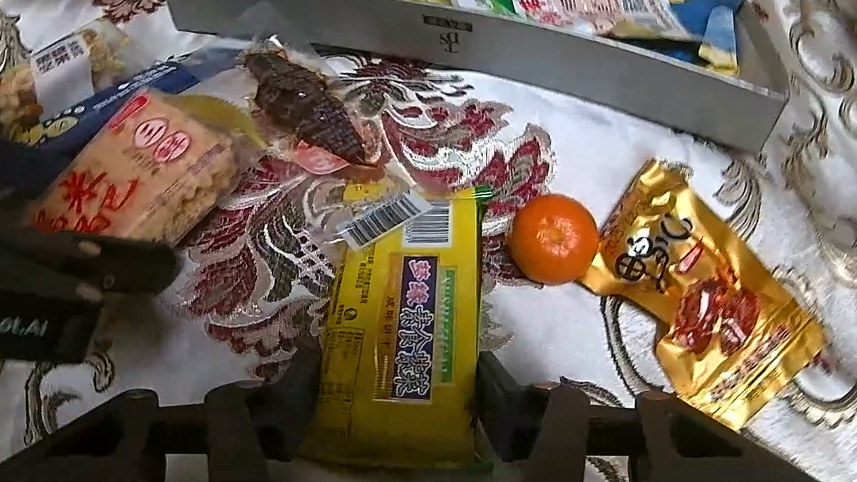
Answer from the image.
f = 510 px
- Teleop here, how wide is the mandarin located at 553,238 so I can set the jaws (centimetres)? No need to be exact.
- 3 centimetres
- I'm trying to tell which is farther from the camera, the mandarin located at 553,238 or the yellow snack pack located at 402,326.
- the mandarin
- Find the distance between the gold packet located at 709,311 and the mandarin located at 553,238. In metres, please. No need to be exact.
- 0.06 metres
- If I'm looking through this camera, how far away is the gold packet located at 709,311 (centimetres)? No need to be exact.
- 15 centimetres
